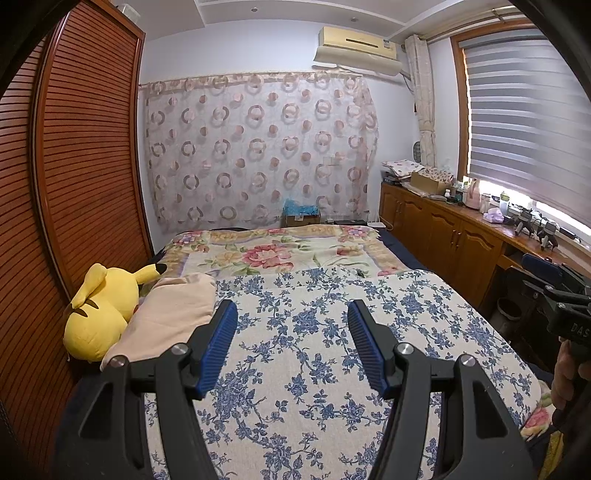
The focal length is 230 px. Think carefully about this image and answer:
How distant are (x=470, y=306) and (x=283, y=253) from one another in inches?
38.19

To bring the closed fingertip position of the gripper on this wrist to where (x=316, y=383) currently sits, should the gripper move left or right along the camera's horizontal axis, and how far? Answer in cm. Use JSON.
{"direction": "right", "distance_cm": 3.3}

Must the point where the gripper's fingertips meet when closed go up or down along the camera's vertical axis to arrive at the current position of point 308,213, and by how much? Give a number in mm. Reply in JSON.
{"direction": "up", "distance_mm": 321}

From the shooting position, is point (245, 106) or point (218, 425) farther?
point (245, 106)

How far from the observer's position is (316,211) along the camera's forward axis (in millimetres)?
2112

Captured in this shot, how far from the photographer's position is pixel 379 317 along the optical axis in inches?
15.71

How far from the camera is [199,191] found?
1.96 metres

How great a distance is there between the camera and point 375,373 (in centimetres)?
7.1

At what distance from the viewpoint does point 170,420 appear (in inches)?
1.65

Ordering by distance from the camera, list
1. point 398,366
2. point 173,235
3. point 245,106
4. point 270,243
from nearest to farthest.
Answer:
point 398,366 < point 270,243 < point 245,106 < point 173,235

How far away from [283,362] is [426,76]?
250.0 cm

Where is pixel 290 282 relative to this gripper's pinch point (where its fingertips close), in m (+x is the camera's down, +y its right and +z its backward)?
(0.091, -0.009, -0.627)

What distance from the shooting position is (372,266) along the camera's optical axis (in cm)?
110.9

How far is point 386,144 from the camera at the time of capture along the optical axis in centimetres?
207.4

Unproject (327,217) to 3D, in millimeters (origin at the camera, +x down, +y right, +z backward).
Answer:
(-280, 338, -2246)

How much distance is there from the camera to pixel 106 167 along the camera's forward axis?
0.70 m

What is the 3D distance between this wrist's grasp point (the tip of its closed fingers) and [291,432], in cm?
19.9

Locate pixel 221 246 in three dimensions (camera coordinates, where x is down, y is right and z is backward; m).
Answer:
(0.009, -0.423, -1.302)

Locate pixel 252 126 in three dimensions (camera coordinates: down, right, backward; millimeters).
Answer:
(-1074, -364, -1828)

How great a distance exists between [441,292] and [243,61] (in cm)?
226.3

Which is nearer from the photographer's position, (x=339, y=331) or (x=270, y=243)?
(x=339, y=331)

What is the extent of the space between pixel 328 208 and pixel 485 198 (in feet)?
4.84

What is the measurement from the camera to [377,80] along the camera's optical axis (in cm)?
176.6

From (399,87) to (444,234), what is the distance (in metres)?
1.67

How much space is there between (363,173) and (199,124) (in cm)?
164.8

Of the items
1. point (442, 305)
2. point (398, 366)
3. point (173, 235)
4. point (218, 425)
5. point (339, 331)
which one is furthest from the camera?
point (173, 235)

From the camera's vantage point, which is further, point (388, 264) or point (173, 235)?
point (173, 235)
